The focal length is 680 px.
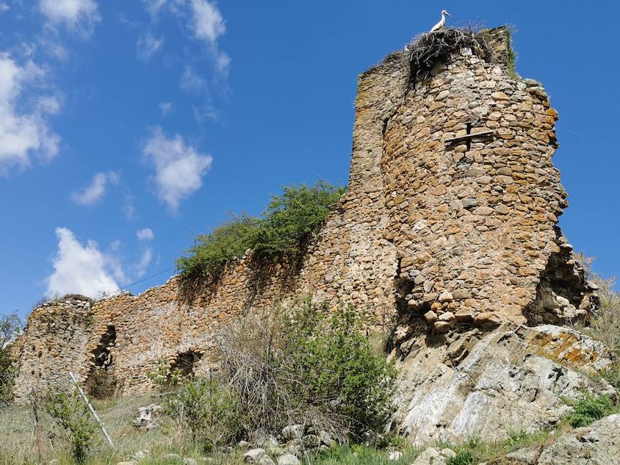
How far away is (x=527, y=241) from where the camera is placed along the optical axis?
7.63 m

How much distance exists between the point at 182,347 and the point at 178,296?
1.45 metres

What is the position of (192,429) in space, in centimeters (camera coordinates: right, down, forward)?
(-134, 223, 770)

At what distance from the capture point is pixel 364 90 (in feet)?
60.9

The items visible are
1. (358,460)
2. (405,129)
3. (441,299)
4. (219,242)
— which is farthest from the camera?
(219,242)

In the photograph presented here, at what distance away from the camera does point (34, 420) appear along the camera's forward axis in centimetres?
782

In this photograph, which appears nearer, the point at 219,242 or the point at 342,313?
the point at 342,313

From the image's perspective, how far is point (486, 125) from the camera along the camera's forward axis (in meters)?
8.28

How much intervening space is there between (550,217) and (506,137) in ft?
3.61

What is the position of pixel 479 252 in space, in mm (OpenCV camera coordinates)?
(1876, 219, 7568)

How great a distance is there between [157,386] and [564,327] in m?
10.2

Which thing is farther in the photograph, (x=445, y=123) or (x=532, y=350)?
(x=445, y=123)

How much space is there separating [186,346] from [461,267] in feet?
35.5

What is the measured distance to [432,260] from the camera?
25.7 ft

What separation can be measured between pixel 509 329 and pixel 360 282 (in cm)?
639

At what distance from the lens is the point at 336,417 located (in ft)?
24.3

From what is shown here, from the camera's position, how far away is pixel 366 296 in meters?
13.2

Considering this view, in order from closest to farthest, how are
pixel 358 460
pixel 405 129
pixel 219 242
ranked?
pixel 358 460 < pixel 405 129 < pixel 219 242

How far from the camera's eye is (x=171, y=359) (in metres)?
16.9

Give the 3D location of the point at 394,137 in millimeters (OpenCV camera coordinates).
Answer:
(1150, -1296, 9325)

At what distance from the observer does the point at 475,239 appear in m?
7.65

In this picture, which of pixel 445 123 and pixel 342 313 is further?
pixel 342 313

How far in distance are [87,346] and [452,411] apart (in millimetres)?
15616
